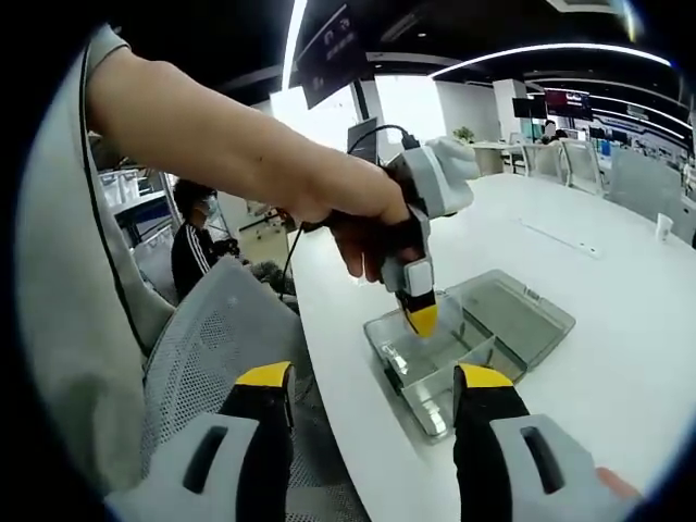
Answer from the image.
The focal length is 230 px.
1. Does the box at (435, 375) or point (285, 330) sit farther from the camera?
That's point (285, 330).
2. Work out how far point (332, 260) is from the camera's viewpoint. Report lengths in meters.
0.545 m from the camera.
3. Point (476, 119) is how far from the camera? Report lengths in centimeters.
Approximately 399.8 cm.
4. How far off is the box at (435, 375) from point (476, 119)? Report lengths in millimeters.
Close to 5687 mm.
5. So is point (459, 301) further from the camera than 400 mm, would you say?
No
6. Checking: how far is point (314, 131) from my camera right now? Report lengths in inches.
141.8 in, roughly.
